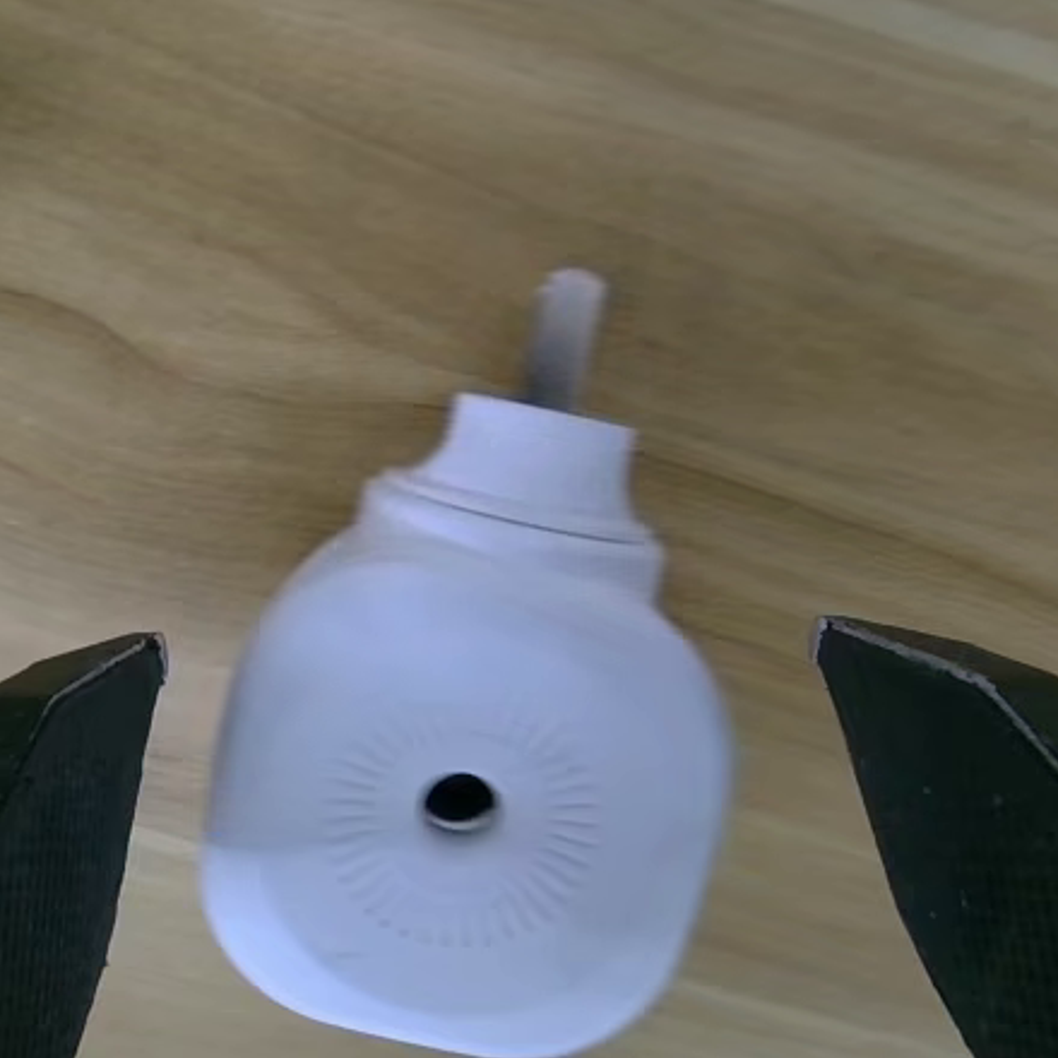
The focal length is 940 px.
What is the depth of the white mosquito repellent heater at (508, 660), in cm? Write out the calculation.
True size ≈ 4.8 cm
Opposite edges: (273, 605), (723, 711)
Size in the image = √((723 − 273)² + (711 − 605)²) = 462 px
Depth = focal length × true size / size in the image = 940 × 4.8 / 462 = 9.8 cm
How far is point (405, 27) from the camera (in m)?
0.122
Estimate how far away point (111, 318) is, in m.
0.130
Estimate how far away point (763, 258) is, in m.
0.127
